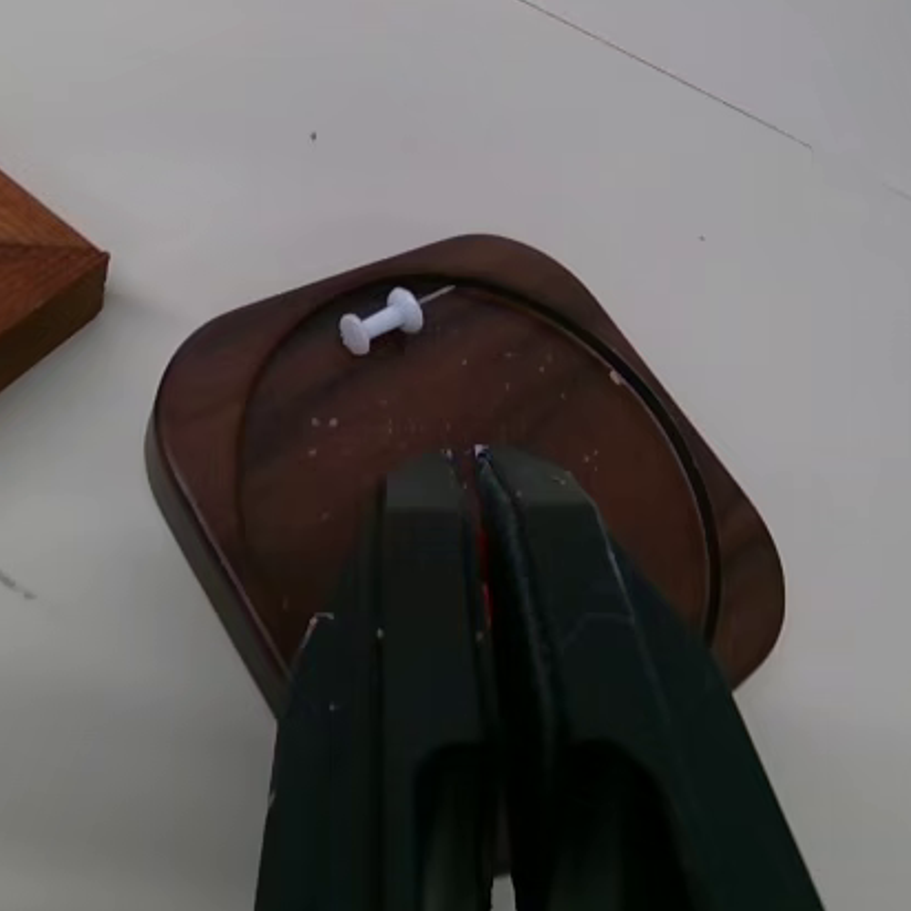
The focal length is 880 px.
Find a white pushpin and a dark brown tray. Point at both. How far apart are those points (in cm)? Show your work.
White pushpin: at (381, 328), depth ≈ 14.8 cm
Dark brown tray: at (631, 436), depth ≈ 16.1 cm
Difference in the image plane ≈ 5.0 cm
Depth difference = 16.1 − 14.8 = 1.3 cm
Distance = √(difference in the image plane² + depth difference²) = √(5.0² + 1.3²) = 5.2 cm
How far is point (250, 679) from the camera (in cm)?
12.5
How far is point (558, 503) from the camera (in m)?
0.078
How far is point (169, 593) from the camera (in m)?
0.126
